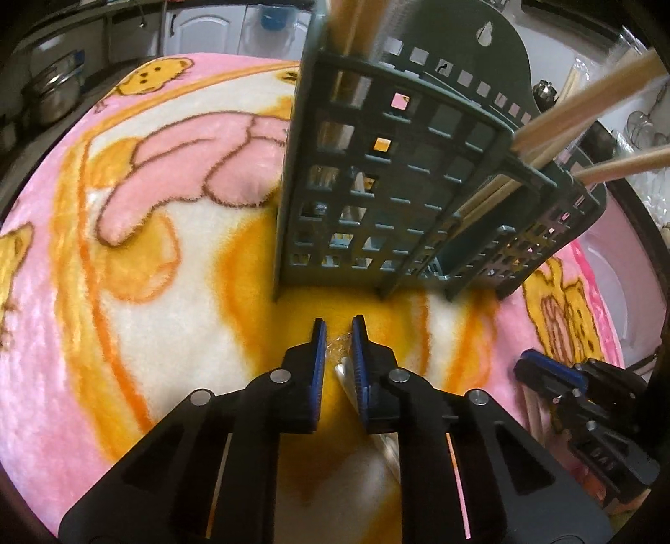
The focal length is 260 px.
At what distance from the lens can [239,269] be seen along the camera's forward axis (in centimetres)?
12.7

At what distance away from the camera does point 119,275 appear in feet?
0.337

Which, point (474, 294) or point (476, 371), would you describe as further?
point (474, 294)

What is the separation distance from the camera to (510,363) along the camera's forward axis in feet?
0.459

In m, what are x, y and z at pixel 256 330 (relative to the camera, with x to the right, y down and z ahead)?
(-0.036, 0.030, 0.113)

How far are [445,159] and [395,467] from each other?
12.8cm

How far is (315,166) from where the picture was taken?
7.0cm

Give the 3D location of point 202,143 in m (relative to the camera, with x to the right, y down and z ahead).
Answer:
(-0.108, -0.100, 0.174)

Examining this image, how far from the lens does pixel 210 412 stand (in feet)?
0.209

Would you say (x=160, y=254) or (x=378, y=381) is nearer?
(x=378, y=381)

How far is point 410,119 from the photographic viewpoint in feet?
0.193

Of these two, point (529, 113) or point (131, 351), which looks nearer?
point (131, 351)

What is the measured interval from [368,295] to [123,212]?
0.533 feet

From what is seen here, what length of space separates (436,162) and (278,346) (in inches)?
3.87

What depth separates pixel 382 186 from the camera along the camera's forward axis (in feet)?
0.260

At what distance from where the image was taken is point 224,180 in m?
0.158

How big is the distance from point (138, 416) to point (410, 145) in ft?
0.480

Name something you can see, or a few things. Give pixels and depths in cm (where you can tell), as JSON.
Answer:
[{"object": "metal pot", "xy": [55, 96]}, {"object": "clear-wrapped utensil", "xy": [344, 370]}, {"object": "dark green slotted utensil caddy", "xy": [377, 201], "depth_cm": 8.5}]
